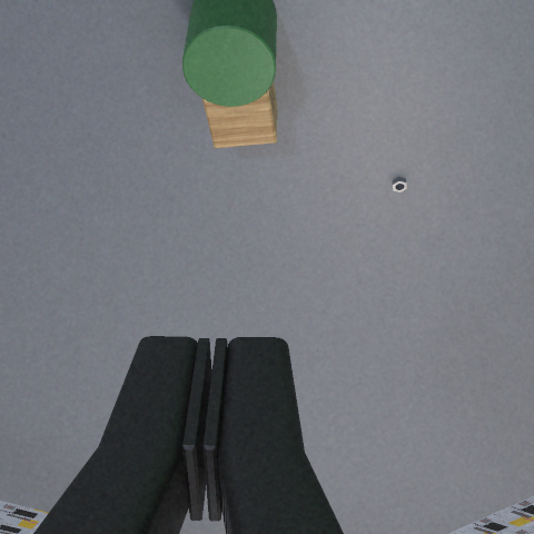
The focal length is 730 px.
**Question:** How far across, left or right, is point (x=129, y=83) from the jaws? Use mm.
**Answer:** Best guess: 86 millimetres left.

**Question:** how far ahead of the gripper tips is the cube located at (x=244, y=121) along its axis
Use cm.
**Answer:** The cube located at (x=244, y=121) is 32.3 centimetres ahead.

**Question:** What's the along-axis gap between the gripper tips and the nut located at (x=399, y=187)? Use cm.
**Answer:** About 37.9 centimetres, forward only.

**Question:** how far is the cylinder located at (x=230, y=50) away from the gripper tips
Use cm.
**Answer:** 29.9 centimetres from the fingertips.

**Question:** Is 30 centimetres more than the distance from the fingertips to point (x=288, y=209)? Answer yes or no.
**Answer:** no

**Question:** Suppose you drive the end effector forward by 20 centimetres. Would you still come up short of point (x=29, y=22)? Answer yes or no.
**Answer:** yes

